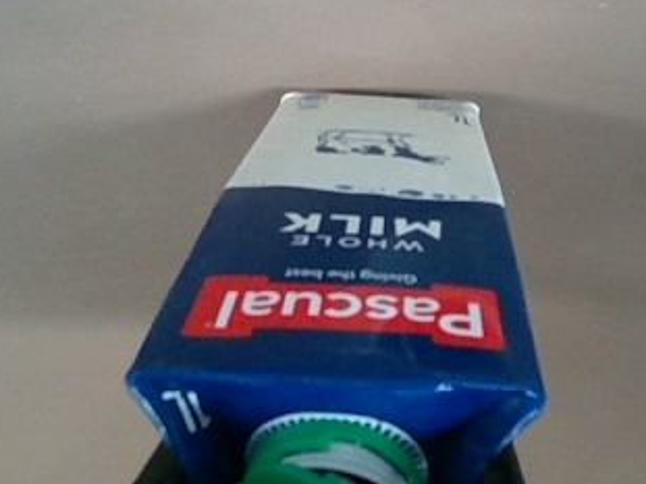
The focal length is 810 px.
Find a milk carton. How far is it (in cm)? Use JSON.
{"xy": [335, 372], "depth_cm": 13.0}
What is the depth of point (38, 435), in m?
0.390
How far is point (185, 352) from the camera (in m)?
0.133
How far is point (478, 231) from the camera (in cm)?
18.8
